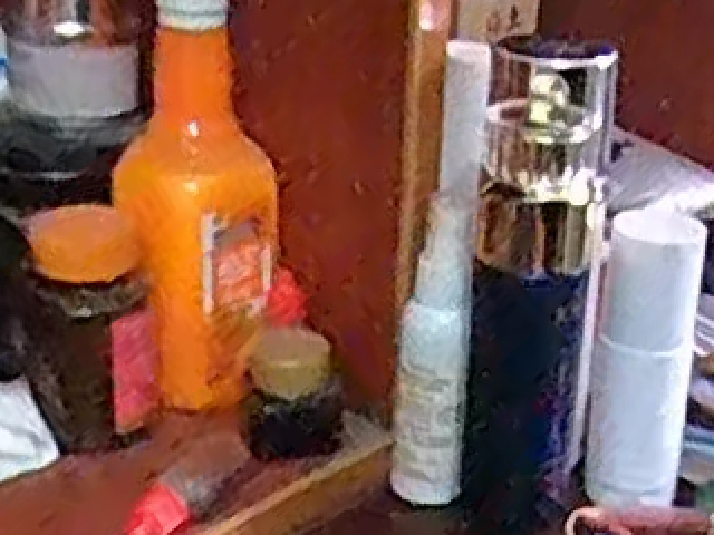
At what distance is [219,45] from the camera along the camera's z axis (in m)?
0.520

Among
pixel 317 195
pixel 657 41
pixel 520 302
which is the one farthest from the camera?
pixel 657 41

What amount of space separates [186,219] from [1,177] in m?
0.087

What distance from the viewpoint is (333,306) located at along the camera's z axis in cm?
54.5

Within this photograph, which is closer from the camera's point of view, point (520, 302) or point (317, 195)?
point (520, 302)

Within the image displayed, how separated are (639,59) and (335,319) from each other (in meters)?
0.369

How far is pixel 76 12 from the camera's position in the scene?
553 millimetres

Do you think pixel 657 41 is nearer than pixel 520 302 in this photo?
No

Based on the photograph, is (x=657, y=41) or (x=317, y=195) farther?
(x=657, y=41)

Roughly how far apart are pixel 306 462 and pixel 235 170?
119 mm

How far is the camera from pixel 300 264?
1.800ft

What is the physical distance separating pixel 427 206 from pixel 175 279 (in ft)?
0.349

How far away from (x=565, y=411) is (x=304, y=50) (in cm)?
17.3

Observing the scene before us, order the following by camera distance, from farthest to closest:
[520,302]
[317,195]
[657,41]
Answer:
[657,41]
[317,195]
[520,302]

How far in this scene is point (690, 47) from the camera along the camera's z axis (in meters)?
0.783

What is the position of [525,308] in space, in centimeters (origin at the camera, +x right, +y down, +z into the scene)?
(6.1, 1.5, 47.2)

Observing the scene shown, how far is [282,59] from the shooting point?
529 mm

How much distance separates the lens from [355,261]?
0.532m

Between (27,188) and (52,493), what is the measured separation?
0.127 meters

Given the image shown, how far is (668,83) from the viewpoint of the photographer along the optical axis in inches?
32.34

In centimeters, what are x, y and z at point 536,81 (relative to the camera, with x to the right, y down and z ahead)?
(6.6, -6.9, 48.1)

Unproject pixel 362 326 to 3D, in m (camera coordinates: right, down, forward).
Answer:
(0.003, 0.024, 0.540)

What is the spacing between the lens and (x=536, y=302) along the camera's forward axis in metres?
0.468
